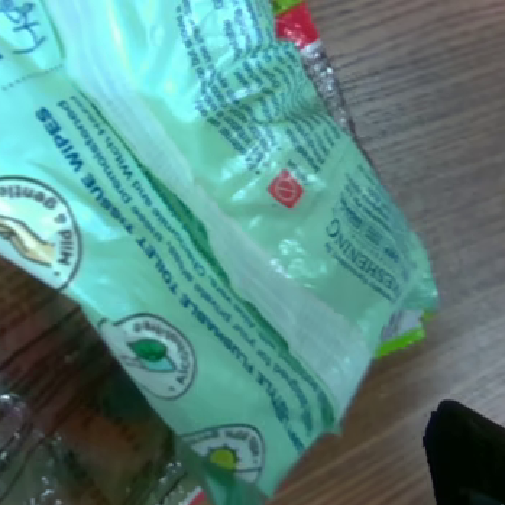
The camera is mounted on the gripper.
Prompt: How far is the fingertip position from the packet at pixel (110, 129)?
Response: 0.061 meters

